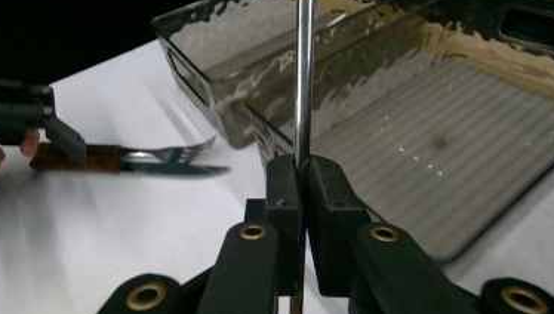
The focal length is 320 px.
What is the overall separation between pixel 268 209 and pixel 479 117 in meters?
0.277

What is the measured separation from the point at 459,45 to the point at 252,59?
22.8 cm

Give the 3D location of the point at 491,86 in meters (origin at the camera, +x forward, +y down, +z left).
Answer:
(0.307, -0.066, -0.201)

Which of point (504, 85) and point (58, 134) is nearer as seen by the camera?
point (58, 134)

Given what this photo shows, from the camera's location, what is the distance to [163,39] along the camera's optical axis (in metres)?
0.302

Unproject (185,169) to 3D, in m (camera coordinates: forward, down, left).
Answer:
(0.283, 0.011, 0.081)

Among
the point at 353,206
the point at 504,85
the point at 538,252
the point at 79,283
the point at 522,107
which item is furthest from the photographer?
the point at 504,85

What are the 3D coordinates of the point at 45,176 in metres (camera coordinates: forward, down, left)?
(0.309, 0.020, 0.229)

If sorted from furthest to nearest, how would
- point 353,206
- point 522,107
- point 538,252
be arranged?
point 522,107, point 538,252, point 353,206

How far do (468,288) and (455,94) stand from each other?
0.187 meters

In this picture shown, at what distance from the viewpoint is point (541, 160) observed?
244 mm

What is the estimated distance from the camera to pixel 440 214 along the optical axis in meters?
0.226

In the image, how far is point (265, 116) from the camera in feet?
0.772

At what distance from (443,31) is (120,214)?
34.3cm

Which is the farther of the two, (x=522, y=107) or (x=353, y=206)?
(x=522, y=107)

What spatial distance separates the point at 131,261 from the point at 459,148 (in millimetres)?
269

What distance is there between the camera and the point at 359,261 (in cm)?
6.7

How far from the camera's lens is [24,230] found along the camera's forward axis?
26.6cm

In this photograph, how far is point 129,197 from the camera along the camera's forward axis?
0.275m

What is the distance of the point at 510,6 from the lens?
0.954ft

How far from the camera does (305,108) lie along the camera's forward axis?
92 mm

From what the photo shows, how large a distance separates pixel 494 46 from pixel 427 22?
7.9 centimetres

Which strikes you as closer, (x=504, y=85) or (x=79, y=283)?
(x=79, y=283)
